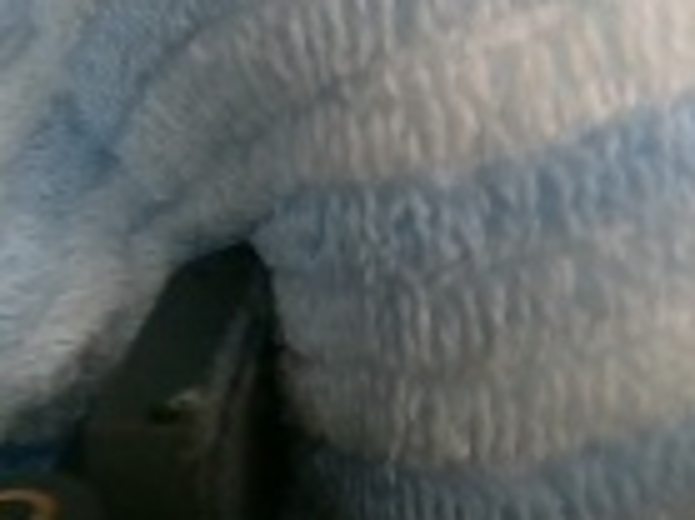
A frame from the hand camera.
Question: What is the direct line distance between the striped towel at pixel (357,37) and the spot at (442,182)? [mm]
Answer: They're about 11 mm apart.

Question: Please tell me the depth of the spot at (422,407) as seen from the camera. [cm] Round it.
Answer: The spot at (422,407) sits about 8 cm away.

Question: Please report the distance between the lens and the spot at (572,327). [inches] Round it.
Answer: Depth: 3 in.

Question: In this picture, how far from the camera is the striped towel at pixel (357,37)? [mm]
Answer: The depth is 72 mm.

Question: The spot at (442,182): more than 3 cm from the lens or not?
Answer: Yes.

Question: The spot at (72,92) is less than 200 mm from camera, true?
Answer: Yes.

